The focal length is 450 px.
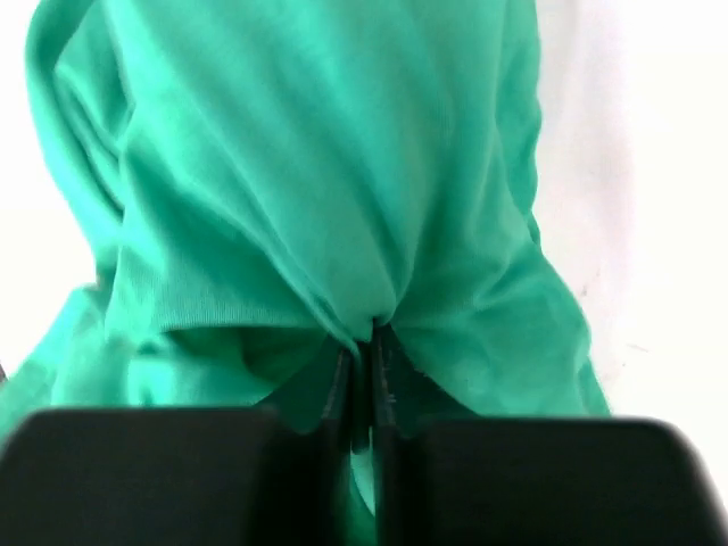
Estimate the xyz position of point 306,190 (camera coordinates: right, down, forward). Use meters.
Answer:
(-0.015, -0.022, 0.111)

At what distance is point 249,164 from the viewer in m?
0.107

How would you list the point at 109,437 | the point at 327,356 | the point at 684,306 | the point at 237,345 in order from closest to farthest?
the point at 109,437 < the point at 327,356 < the point at 237,345 < the point at 684,306

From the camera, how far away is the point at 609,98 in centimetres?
14.4

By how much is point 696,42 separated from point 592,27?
3.5 centimetres

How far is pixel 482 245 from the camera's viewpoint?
0.434ft

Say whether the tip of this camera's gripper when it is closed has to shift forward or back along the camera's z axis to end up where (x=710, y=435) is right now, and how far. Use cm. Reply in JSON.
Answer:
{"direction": "forward", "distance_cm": 2.3}

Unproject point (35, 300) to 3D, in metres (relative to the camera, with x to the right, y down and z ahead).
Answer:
(-0.113, 0.008, 0.151)

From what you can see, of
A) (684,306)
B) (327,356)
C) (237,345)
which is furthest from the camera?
(684,306)

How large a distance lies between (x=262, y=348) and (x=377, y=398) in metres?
0.062

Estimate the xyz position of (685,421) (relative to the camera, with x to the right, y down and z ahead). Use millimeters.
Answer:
(124, 55, 170)

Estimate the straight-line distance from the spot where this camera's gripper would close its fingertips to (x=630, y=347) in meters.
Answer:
0.101

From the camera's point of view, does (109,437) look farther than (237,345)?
No

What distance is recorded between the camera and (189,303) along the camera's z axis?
117 millimetres

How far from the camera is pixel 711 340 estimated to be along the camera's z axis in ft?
0.537

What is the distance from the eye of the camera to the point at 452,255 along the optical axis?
0.432 feet

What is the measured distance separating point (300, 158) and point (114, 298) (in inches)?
2.67

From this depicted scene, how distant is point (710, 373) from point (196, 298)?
18.5 centimetres

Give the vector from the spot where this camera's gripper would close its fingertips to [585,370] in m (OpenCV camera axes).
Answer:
(0.081, 0.015, 0.010)

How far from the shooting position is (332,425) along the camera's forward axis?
0.215 feet

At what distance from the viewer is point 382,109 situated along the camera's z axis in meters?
0.111

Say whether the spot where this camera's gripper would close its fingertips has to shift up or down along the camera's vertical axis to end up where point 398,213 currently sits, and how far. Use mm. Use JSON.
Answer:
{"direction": "up", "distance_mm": 35}

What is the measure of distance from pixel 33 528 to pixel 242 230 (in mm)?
95

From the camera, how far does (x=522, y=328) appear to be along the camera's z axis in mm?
146

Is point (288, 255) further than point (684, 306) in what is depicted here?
No

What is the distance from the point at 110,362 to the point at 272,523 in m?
0.116

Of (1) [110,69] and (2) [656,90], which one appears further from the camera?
(2) [656,90]
